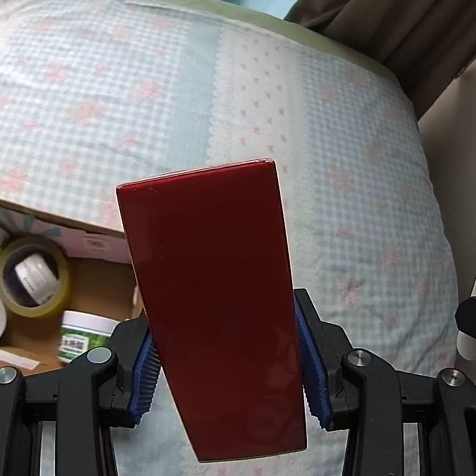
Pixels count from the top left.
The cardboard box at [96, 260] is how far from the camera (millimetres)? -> The camera is 387mm from the cardboard box at [96, 260].
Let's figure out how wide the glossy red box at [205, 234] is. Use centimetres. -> It measures about 3.9cm.
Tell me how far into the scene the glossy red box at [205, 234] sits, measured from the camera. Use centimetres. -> The depth is 8.2cm.
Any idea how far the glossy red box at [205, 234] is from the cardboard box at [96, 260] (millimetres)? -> 351mm or so.
